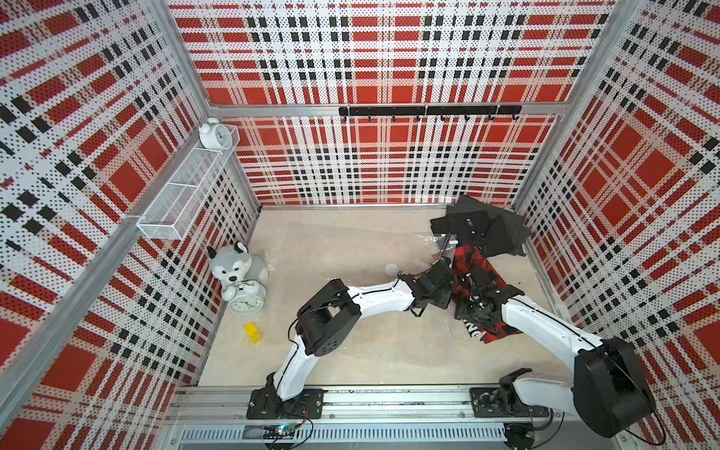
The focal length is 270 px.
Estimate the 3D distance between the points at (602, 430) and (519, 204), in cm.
96.9
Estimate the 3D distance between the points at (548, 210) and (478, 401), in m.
0.74
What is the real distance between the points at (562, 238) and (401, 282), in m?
0.70
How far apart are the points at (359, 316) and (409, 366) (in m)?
0.41
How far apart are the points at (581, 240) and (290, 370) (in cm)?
94.4
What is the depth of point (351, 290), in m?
0.54
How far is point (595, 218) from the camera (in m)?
0.84
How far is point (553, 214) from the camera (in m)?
1.03
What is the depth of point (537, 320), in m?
0.53
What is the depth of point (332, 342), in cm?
51.0
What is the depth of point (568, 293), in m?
0.96
